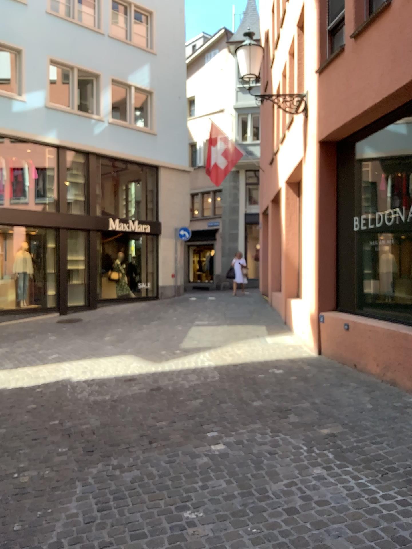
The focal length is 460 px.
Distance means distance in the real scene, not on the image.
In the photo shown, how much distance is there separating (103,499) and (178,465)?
62 centimetres

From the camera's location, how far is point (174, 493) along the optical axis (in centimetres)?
296

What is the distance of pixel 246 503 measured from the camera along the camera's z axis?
2.77m

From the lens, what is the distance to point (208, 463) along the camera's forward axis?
11.1 ft

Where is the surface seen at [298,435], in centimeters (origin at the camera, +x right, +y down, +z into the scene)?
(76, 134, 381)

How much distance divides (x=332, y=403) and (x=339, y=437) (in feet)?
2.86

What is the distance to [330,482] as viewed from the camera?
9.77ft

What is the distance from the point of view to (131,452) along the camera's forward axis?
12.1 feet

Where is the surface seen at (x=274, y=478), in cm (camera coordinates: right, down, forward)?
(45, 137, 307)

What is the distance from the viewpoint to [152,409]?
4.76 meters

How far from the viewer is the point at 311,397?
4.83m

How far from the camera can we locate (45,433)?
14.1 ft

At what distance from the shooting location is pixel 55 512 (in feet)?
9.36

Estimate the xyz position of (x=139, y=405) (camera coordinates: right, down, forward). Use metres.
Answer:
(-0.72, 1.42, 4.93)
